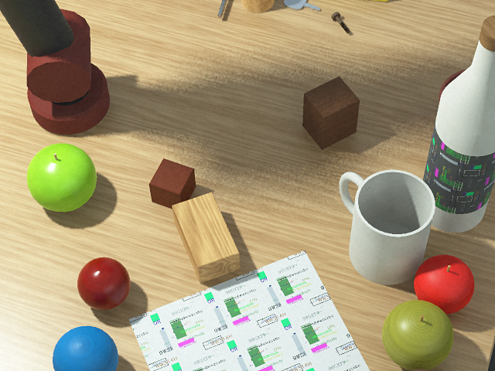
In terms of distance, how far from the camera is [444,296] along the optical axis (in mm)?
1100

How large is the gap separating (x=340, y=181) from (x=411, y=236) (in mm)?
118

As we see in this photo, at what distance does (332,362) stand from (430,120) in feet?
1.127

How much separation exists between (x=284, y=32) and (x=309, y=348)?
1.458 ft

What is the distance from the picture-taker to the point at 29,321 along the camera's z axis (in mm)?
1146

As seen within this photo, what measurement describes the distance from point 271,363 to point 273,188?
220mm

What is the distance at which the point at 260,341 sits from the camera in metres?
1.128

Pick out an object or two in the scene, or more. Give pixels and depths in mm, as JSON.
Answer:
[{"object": "mug", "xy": [389, 213], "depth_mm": 1190}]

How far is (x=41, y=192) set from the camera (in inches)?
46.26

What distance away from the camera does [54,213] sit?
1222mm

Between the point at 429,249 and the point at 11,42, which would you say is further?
the point at 11,42

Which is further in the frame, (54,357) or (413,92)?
(413,92)

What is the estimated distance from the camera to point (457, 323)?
1.136 metres

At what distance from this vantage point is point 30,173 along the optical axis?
3.879 ft

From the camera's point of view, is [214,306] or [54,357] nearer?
[54,357]

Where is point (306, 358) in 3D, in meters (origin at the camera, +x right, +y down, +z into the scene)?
(0.062, 0.182, 1.116)

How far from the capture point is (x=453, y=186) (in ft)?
3.691

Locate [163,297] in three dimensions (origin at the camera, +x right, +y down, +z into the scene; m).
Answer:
(-0.092, 0.122, 1.160)
